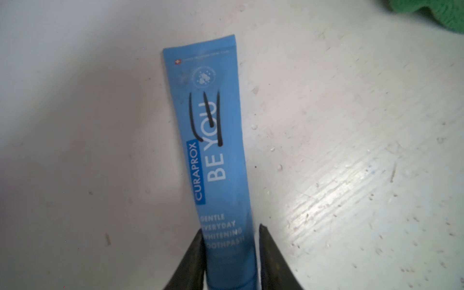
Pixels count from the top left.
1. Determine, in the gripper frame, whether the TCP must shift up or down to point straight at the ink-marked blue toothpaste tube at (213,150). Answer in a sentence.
Move up.
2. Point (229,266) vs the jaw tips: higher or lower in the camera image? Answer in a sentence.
Point (229,266) is lower in the camera image.
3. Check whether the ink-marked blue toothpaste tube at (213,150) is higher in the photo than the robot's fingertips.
Yes.
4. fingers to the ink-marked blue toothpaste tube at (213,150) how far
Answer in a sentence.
Distance is 2 inches.
